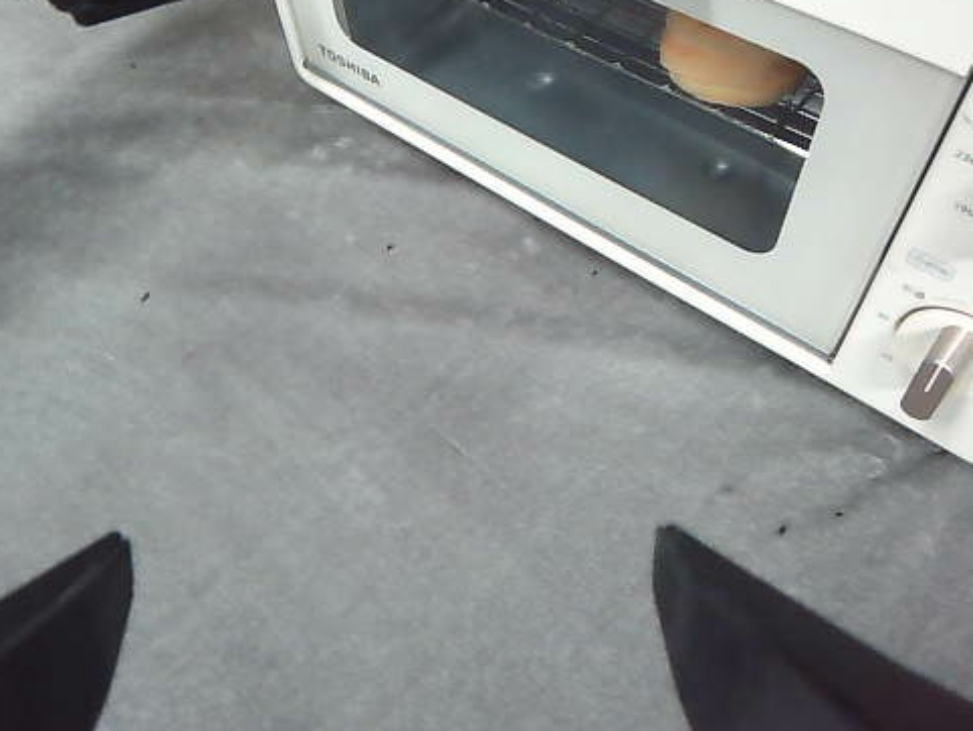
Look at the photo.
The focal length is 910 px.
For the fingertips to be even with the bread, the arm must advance 9.2 in.
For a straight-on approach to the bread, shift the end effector 4.5 in to the right and 1.8 in up.
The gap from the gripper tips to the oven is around 10.2 in.
